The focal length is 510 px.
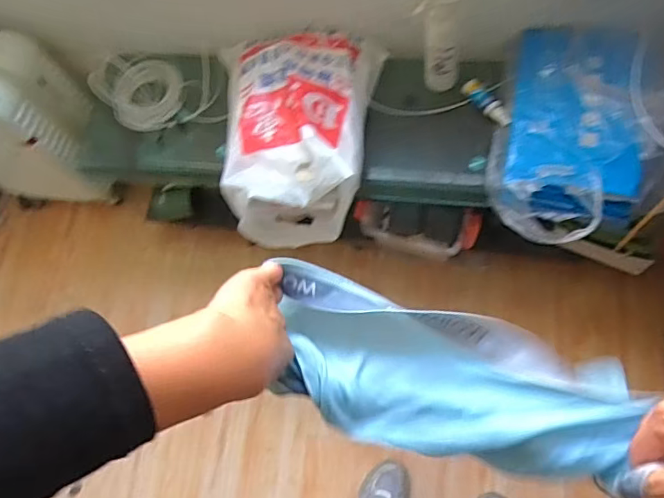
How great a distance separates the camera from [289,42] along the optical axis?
0.991m

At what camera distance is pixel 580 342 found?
119.4cm

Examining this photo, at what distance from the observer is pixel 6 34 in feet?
3.554

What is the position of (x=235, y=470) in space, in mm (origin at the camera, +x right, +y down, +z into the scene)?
(-231, 530, 1230)

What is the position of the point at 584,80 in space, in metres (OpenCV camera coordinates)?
(0.453, -0.303, 0.924)

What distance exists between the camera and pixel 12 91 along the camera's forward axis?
1.087 meters

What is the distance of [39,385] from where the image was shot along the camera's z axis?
0.690 feet

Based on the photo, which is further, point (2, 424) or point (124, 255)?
point (124, 255)

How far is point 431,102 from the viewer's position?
1.102 metres

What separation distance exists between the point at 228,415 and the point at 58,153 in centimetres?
75.8

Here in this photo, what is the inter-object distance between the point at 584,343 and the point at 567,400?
0.948 metres

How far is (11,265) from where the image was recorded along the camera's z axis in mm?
1516

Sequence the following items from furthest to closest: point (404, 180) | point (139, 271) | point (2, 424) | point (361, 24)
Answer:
1. point (361, 24)
2. point (139, 271)
3. point (404, 180)
4. point (2, 424)

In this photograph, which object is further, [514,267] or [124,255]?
[124,255]

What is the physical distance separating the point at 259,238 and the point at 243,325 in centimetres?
77.5

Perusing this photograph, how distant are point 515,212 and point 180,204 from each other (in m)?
0.842

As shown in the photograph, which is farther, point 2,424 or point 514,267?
point 514,267

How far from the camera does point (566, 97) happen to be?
924mm

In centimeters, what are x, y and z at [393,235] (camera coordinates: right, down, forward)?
(13.9, -3.0, 115.6)

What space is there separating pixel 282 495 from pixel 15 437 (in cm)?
111.1

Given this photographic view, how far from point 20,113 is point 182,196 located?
0.392 meters

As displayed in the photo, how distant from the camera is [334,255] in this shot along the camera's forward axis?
135.1 centimetres

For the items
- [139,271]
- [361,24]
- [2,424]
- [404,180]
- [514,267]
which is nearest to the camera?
[2,424]
